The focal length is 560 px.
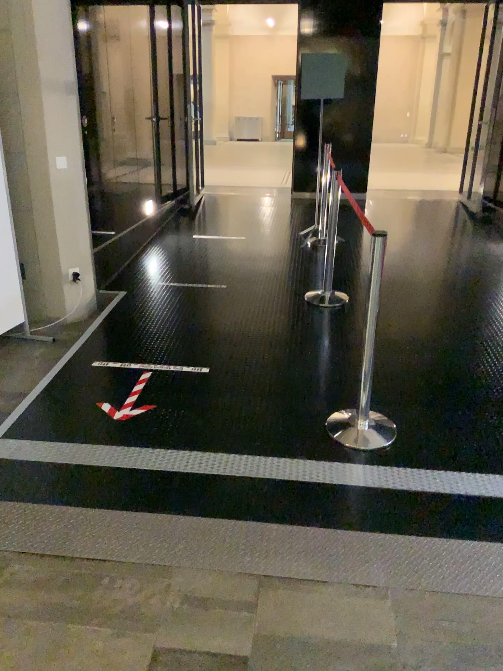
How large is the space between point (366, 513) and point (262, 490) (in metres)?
0.45

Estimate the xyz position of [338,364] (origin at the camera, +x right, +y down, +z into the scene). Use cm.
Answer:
(54, 22, 345)

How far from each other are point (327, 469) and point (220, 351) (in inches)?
53.4

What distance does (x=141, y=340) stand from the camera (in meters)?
3.86

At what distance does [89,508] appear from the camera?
2.29 meters

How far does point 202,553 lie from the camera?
82.0 inches

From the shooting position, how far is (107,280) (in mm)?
4984

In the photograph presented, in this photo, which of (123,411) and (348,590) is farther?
(123,411)

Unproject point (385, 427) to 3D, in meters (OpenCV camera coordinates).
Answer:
(0.68, 0.50, 2.83)

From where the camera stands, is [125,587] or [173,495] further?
[173,495]

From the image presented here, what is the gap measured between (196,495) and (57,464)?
2.24 feet

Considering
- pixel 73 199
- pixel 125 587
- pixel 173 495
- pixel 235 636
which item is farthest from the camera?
pixel 73 199

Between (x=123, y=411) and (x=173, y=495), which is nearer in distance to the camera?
(x=173, y=495)

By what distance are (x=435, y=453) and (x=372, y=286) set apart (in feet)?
2.85

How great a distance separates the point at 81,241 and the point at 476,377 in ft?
9.87

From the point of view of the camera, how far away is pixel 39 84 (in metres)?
3.73

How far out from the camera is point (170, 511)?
2281 millimetres

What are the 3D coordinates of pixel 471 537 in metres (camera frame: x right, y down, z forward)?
(0.86, 0.81, 2.16)

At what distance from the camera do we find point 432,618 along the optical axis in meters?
1.84

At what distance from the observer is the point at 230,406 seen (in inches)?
119

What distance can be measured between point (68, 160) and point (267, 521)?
9.91 ft

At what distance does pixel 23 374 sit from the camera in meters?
3.53

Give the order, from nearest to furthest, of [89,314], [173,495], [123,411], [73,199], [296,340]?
[173,495] < [123,411] < [296,340] < [73,199] < [89,314]
